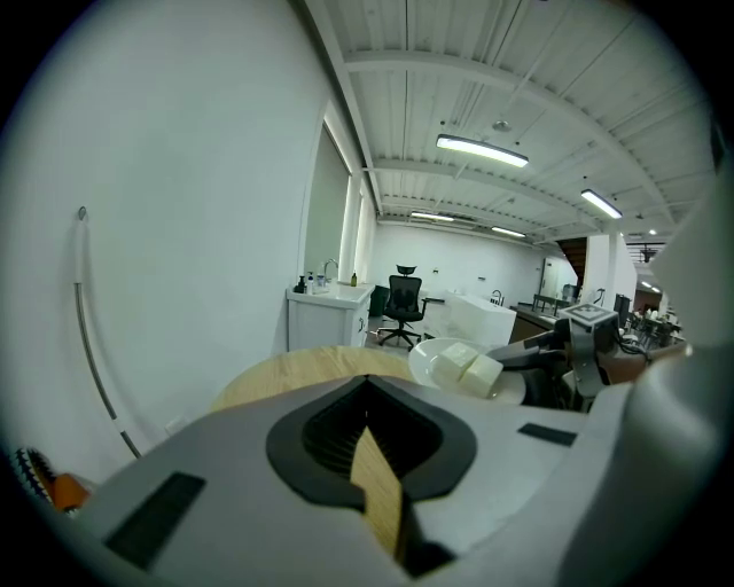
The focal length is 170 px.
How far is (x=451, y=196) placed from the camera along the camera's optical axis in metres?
3.44

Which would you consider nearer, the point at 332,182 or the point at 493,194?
the point at 332,182

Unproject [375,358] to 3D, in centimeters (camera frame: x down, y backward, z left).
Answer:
(22.2, -56.5, -3.2)

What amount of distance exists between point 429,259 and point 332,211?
10.190ft

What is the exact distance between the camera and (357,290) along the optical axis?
5.428ft

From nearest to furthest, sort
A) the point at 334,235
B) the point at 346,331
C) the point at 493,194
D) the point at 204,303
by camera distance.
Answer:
1. the point at 204,303
2. the point at 346,331
3. the point at 334,235
4. the point at 493,194

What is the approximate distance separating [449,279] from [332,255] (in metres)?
3.34

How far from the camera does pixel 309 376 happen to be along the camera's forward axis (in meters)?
0.44

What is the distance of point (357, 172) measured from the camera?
2501 millimetres

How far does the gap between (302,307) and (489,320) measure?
2.69 meters

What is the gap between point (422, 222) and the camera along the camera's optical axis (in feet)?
13.87

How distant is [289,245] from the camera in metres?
1.05

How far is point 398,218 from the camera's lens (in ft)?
14.14

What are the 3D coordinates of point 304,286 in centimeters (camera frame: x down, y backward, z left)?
(-4.7, -111.9, 41.3)

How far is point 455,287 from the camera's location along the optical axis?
4.32 m

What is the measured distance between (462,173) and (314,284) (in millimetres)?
2900

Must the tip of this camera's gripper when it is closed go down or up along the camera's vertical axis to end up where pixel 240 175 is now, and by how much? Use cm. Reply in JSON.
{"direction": "up", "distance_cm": 55.5}

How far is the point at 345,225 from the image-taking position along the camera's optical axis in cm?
266.2

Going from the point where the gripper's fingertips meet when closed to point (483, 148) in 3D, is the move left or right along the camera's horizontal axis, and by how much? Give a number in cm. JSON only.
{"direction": "right", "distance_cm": 128.7}

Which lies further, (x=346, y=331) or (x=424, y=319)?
(x=424, y=319)

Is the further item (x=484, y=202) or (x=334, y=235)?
(x=484, y=202)

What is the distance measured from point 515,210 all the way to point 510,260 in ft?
4.75

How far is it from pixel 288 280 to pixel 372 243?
359.8cm

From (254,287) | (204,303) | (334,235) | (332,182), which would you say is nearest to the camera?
(204,303)

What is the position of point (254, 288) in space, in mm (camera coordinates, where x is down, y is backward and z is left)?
(-24, -785, 567)

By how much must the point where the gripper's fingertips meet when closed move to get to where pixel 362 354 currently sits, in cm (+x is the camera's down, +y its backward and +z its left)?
(16.2, -47.1, 1.9)

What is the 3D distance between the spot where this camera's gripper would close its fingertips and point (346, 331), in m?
0.98
